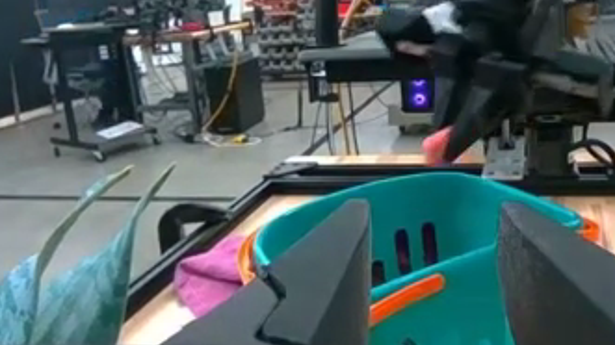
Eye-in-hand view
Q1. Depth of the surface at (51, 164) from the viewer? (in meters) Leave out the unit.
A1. 4.003

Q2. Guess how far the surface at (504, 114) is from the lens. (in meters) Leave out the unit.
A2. 0.414

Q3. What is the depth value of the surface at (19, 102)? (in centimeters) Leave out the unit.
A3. 504.9

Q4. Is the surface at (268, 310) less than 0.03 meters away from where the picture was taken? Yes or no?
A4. no

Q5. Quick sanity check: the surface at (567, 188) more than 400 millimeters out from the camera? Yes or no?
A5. yes

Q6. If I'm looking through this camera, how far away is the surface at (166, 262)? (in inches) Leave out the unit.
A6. 23.8

